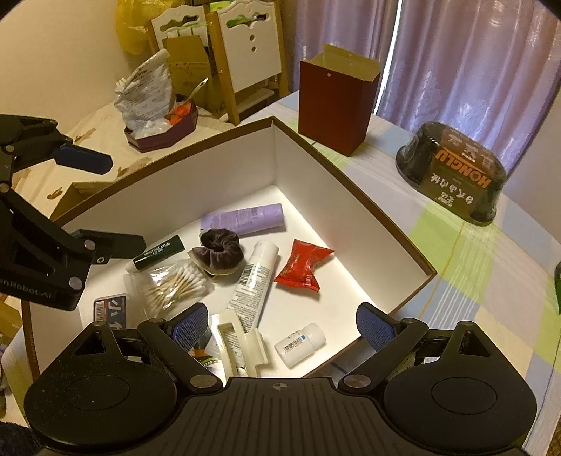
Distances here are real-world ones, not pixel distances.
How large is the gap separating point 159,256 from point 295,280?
0.173m

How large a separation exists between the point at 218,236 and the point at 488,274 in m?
0.388

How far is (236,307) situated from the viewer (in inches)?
10.58

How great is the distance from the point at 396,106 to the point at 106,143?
1455 mm

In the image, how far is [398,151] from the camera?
0.421 meters

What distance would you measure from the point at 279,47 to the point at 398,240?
3.834 ft

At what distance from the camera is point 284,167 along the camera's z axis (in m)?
0.325

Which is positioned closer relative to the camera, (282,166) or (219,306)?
(219,306)

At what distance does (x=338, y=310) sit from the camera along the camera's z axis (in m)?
0.282

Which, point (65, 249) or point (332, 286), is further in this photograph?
point (332, 286)

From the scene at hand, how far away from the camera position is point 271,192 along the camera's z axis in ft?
1.221

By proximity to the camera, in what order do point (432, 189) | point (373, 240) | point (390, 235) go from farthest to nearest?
point (432, 189), point (373, 240), point (390, 235)

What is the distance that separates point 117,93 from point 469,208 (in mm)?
1146

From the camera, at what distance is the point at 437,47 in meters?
0.798

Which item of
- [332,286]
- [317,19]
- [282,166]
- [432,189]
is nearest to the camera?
[332,286]

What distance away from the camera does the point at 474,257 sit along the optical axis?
31.6 centimetres

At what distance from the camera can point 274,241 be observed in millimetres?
331

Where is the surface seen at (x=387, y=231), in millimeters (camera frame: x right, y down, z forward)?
(93, -10, 214)

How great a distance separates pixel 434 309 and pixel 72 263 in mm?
353

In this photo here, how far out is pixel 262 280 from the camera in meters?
0.278

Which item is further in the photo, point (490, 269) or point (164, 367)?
point (490, 269)

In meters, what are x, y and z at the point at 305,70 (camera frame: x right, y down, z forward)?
(0.039, -0.258, 0.332)

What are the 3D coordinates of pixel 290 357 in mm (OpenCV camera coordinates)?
(10, 109, 233)
